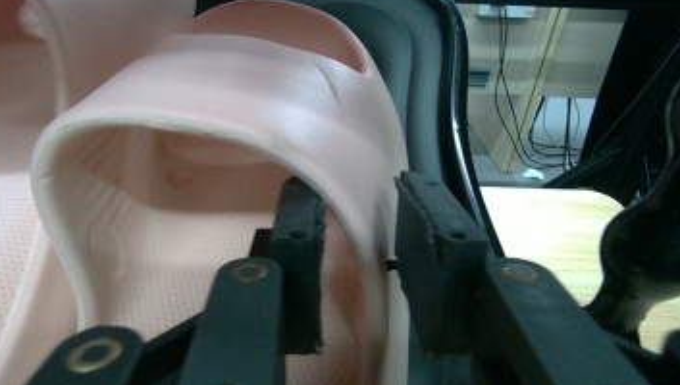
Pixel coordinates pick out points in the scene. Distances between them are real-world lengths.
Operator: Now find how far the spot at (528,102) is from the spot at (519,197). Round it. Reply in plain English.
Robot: I'd say 1.0 m.
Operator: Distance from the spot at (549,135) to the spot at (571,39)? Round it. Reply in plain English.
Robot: Roughly 0.3 m.
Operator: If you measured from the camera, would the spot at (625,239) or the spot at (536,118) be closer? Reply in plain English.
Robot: That's the spot at (625,239).
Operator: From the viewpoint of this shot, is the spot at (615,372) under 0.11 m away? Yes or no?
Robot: Yes.
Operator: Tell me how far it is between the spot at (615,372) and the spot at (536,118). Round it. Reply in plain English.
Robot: Roughly 1.5 m.
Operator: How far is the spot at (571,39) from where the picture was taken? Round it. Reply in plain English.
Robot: The camera is 1.2 m from the spot at (571,39).
